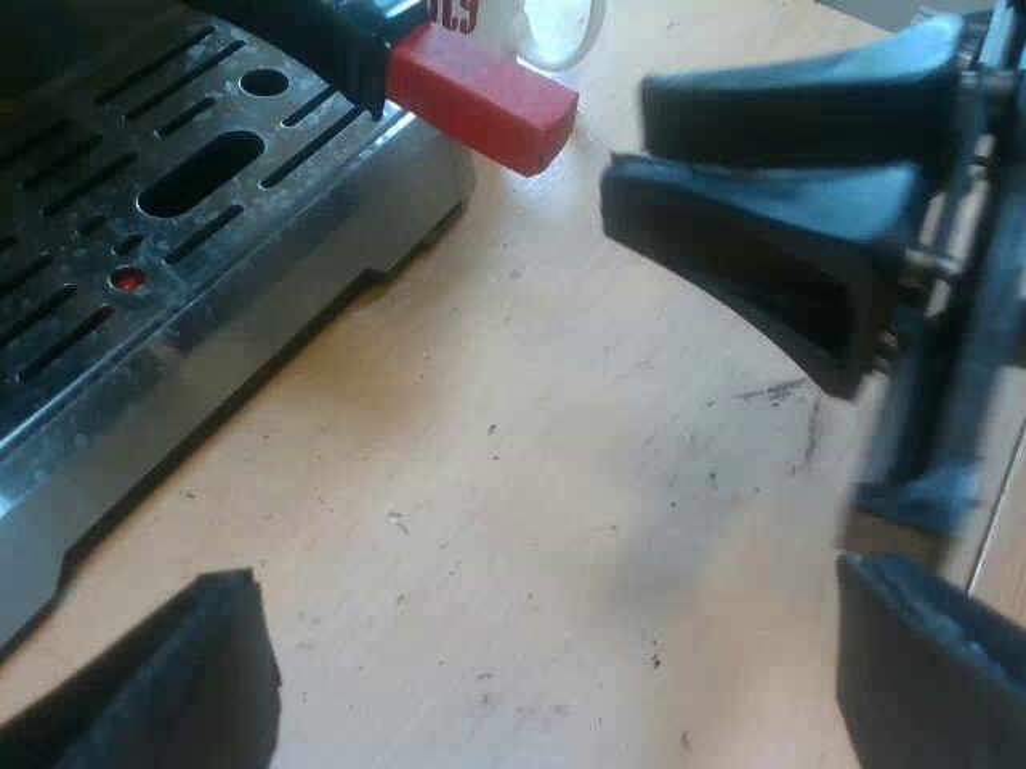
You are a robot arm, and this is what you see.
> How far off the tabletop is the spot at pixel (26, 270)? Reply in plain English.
Its height is 55 millimeters.
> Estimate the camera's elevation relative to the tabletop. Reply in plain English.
The camera is at 293 millimeters.
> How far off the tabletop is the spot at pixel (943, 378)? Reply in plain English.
Its height is 163 millimeters.
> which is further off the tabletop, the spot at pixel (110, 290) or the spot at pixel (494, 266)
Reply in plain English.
It's the spot at pixel (110, 290).
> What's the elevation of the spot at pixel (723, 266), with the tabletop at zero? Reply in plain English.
It's 148 millimeters up.
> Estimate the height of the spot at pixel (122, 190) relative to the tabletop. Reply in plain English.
Its height is 56 millimeters.
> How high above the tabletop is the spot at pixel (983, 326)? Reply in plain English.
Its height is 170 millimeters.
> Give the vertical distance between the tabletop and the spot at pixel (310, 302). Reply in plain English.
It's 31 millimeters up.
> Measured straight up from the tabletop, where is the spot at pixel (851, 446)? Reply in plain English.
It's 0 millimeters up.
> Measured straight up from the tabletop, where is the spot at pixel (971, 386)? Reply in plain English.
Its height is 165 millimeters.
